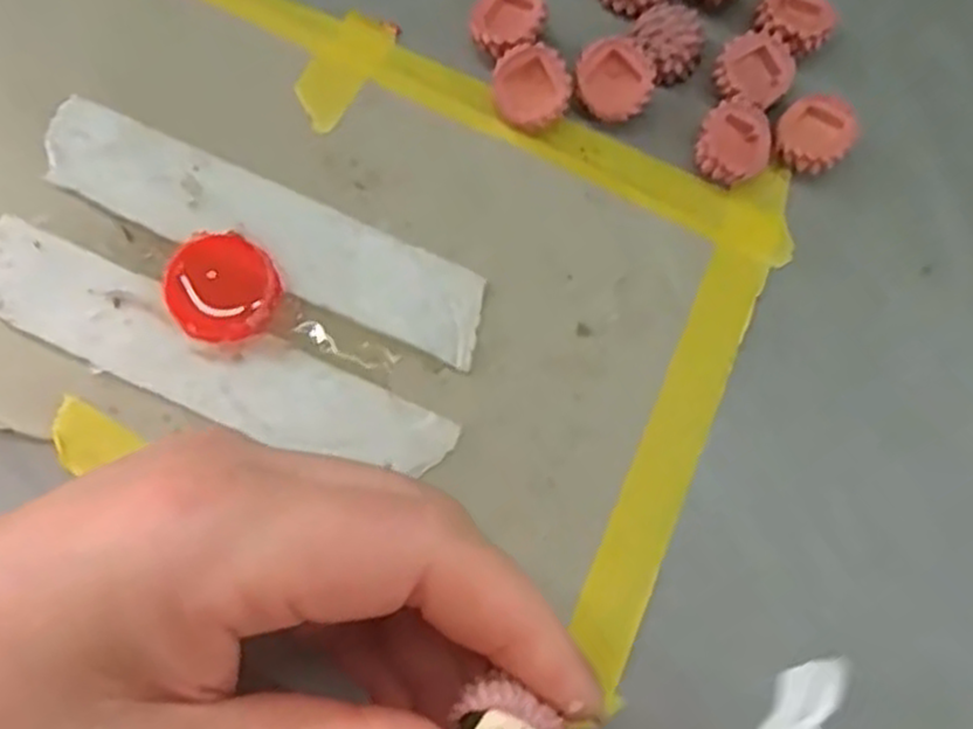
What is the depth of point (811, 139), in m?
0.211
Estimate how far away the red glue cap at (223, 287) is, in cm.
20.3
